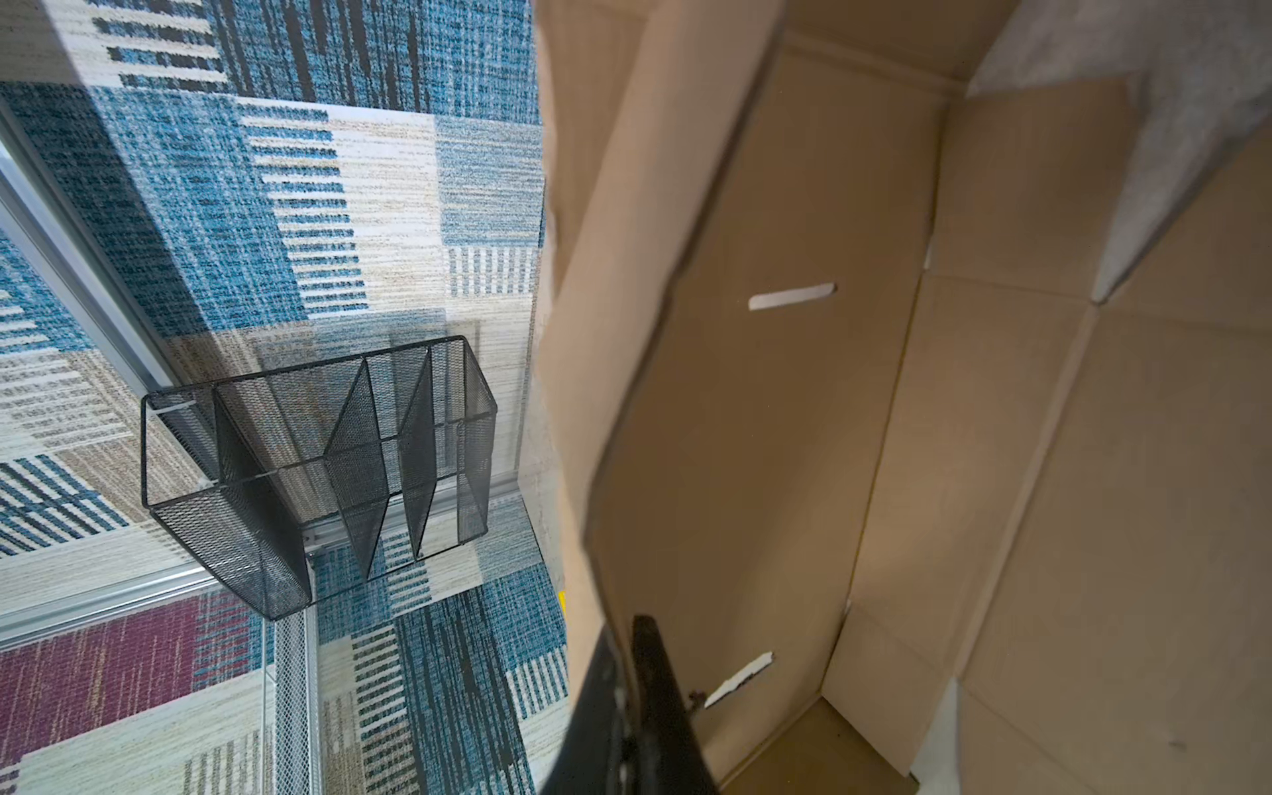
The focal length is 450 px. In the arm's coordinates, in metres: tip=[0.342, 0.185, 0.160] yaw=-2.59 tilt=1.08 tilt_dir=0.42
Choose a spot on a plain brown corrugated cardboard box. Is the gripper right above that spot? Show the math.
Plain brown corrugated cardboard box: at (974, 451)
Going straight down, the gripper lands at: (979, 473)
Offset right in the image ≈ -0.003 m
Offset up in the image ≈ 0.007 m
Image right, in the arm's axes = (cos(yaw), sin(yaw)) = (cos(-2.59), sin(-2.59)) = (-0.852, -0.524)
Image up, in the arm's axes = (-sin(yaw), cos(yaw)) = (0.524, -0.852)
Move = offset right × image right + offset up × image up = -0.003 × (-0.852, -0.524) + 0.007 × (0.524, -0.852) = (0.006, -0.004) m
Goal = tip + move = (0.342, 0.185) + (0.006, -0.004) = (0.348, 0.181) m
Distance to move = √(0.006² + (-0.004)²) = 0.007 m
Lined up (within 0.02 m)? 0.007 < 0.02, so yes
